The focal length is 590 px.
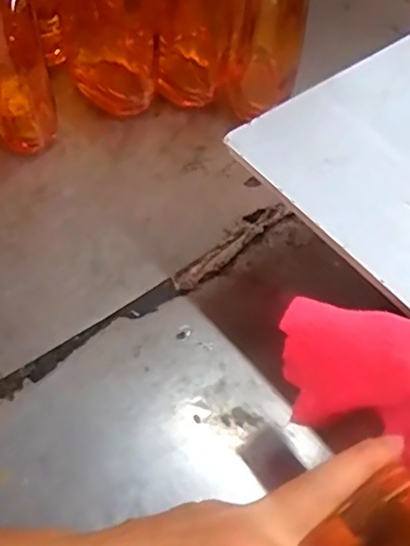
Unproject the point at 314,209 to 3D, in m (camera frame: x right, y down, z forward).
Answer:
(0.063, -0.037, 0.349)

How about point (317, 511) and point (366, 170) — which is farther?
point (366, 170)

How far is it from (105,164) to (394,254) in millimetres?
281

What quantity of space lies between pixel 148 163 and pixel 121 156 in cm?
2.6

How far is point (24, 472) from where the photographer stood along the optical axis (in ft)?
1.213

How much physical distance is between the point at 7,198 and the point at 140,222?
114 millimetres

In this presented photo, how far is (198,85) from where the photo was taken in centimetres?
54.4

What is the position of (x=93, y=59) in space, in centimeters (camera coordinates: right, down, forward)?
(-10.6, -20.2, 54.6)

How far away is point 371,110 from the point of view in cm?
39.1

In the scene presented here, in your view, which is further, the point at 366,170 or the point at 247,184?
the point at 247,184

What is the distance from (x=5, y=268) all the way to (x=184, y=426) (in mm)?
182

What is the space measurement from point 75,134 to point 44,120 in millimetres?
41

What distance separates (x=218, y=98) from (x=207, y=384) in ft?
0.921

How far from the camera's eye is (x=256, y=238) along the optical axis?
19.15 inches

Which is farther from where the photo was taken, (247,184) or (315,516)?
(247,184)

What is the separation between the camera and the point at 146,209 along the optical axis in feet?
1.614

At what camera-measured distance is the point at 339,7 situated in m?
0.673

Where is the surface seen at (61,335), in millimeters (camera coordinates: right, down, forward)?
(-104, 46, 425)

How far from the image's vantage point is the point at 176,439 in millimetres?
387

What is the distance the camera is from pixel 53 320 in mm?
428

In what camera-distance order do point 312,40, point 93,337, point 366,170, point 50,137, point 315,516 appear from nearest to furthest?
point 315,516 < point 366,170 < point 93,337 < point 50,137 < point 312,40

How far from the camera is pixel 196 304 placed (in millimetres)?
454

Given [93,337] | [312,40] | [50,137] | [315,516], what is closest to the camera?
[315,516]
